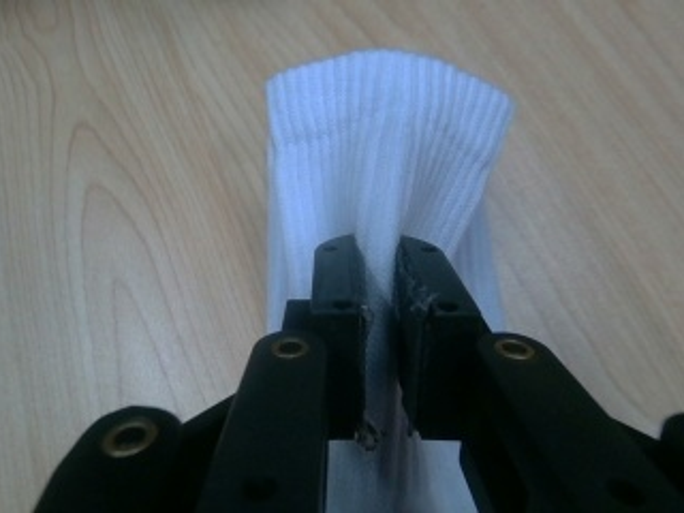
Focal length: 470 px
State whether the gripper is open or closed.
The gripper is mostly closed, with fabric pinched between its fingers.

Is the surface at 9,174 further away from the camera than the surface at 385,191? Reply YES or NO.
YES

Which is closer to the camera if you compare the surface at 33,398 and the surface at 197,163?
The surface at 33,398

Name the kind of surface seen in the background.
A light wood-grain surface

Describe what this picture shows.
A black two-fingered gripper is pinching a white ribbed sock over a light wood-grain surface.

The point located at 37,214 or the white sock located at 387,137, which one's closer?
The white sock

